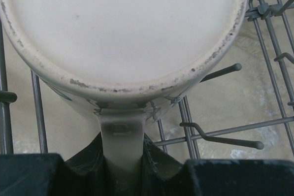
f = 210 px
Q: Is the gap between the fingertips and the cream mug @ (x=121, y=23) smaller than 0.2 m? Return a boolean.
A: true
